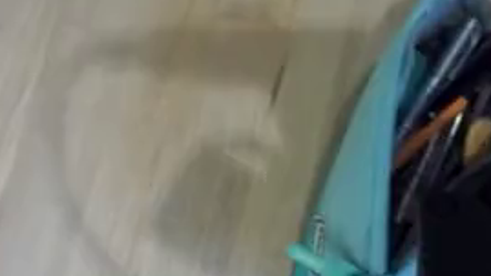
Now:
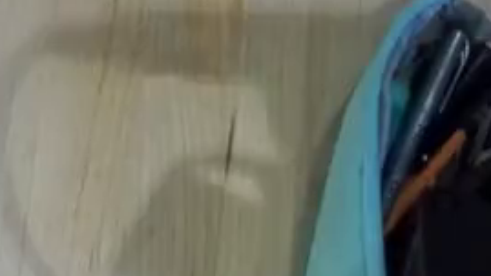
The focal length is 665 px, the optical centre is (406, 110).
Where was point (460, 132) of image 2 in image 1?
[463, 99]
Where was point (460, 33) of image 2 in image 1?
[475, 20]
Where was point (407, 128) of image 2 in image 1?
[421, 89]
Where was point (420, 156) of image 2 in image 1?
[428, 112]
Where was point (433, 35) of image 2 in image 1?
[452, 21]
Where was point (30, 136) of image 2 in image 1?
[126, 53]
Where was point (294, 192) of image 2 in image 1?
[324, 132]
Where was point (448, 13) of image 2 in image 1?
[467, 2]
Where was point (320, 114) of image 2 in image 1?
[354, 72]
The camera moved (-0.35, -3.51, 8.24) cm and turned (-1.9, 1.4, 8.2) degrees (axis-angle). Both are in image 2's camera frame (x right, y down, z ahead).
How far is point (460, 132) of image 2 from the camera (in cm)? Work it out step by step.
Match in image 1: (463, 99)
Lens distortion: small
Corrected for the turn = (463, 99) rotated by (1.9, -1.4, -8.2) degrees = (443, 70)
Disparity in y = 70 - 132 = -62 px
Pixels from centre = 70 - 110 = -40 px
Depth = (focal length × move down - pixels from centre × move ahead) / disparity = (665 × (-3.51) - (-40) × 8.24) / (-62) = (-2334.15 - (-329.6)) / (-62) = -2004.55 / (-62) = 32.3 cm
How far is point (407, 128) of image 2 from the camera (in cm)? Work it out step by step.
Match in image 1: (421, 89)
Lens distortion: small
Corrected for the turn = (421, 89) rotated by (1.9, -1.4, -8.2) degrees = (400, 66)
Disparity in y = 66 - 128 = -62 px
Pixels from centre = 66 - 110 = -44 px
Depth = (focal length × move down - pixels from centre × move ahead) / disparity = (665 × (-3.51) - (-44) × 8.24) / (-62) = (-2334.15 - (-362.56)) / (-62) = -1971.59 / (-62) = 31.8 cm
